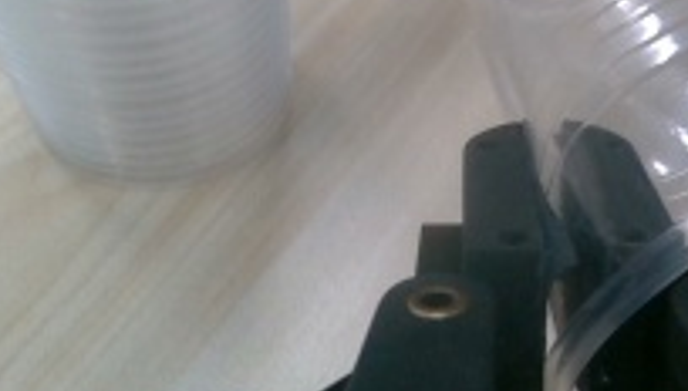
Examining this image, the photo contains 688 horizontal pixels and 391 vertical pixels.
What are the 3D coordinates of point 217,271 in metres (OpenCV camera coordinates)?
(-0.030, 0.018, 0.192)

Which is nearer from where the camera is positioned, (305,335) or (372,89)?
(305,335)

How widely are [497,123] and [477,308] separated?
0.154 metres

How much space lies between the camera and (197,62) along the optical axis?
0.172 metres

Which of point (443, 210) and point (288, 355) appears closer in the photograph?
point (288, 355)

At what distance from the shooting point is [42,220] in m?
0.199

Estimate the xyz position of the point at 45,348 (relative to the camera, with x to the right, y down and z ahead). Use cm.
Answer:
(-6.6, 3.4, 18.2)

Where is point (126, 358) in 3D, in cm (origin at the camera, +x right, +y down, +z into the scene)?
(-4.8, 3.7, 18.1)

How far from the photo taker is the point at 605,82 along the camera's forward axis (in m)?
0.088

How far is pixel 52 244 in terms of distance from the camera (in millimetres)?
196

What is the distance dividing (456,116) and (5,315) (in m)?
0.126

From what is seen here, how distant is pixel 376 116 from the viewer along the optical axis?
0.218 m

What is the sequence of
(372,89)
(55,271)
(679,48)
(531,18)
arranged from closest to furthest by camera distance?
(679,48) → (531,18) → (55,271) → (372,89)

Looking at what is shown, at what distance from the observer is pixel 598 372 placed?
79 millimetres

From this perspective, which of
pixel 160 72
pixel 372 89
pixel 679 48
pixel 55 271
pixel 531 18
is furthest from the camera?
pixel 372 89

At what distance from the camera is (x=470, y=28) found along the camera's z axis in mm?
238

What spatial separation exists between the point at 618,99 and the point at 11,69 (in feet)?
0.473

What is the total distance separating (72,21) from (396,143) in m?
0.092

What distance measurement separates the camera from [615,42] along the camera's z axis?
88 mm

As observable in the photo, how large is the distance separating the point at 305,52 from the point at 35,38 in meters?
0.087

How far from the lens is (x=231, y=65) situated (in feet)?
0.589

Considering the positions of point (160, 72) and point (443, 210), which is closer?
point (160, 72)
